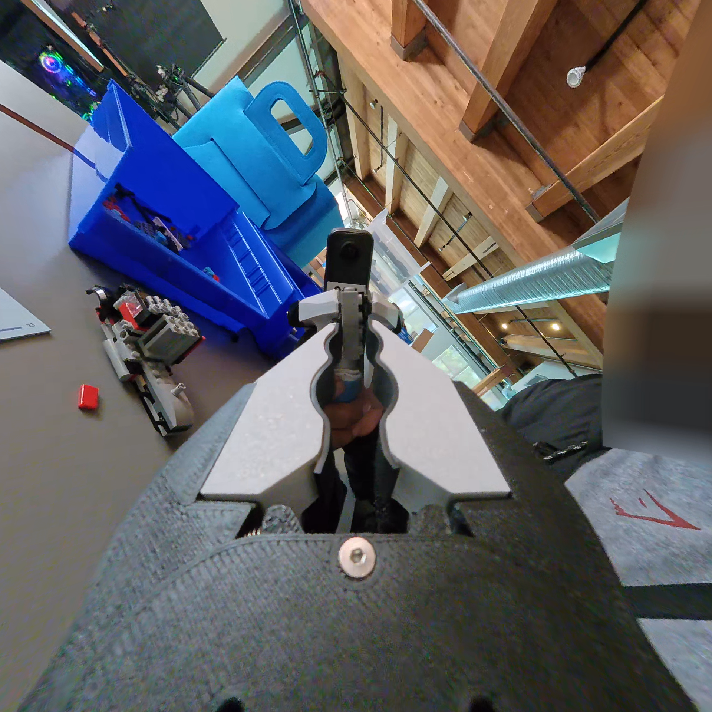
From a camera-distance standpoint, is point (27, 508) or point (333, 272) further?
point (333, 272)

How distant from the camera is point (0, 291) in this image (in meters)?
0.178

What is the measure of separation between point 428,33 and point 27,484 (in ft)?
16.138

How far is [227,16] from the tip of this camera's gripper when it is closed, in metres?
5.395

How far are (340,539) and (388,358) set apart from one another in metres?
0.064

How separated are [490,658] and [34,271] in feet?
1.030

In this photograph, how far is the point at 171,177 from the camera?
18.35 inches

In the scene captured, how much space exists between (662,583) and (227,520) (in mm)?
277

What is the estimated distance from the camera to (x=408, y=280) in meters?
1.925

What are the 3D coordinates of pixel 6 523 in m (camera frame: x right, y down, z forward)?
(-0.136, 0.065, 0.117)

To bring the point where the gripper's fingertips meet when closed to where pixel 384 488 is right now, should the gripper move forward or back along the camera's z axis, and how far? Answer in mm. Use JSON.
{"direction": "forward", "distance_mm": 159}

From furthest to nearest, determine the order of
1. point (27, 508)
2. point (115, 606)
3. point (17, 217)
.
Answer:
point (17, 217) > point (27, 508) > point (115, 606)

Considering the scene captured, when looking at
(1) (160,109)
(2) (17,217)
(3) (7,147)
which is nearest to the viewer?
(2) (17,217)

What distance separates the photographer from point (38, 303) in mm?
194

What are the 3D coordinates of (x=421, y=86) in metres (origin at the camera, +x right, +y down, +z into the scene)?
(0.762, -3.136, 3.477)

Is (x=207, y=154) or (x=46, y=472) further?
(x=207, y=154)

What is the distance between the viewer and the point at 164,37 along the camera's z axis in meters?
3.163

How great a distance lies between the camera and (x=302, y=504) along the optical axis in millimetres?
72

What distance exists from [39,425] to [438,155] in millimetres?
4330

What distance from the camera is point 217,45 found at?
141.06 inches

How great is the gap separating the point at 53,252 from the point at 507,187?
430.1 centimetres

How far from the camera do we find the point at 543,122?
2.873 meters

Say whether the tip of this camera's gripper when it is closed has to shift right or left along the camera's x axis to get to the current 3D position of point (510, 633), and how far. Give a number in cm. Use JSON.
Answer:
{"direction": "right", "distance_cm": 2.2}

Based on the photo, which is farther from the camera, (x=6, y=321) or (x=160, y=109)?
(x=160, y=109)

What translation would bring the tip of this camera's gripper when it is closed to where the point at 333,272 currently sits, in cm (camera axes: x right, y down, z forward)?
(-2.3, -6.7, 14.4)

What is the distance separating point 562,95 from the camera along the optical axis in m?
2.563

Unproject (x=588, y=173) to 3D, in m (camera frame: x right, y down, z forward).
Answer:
(1.977, -1.552, 2.538)
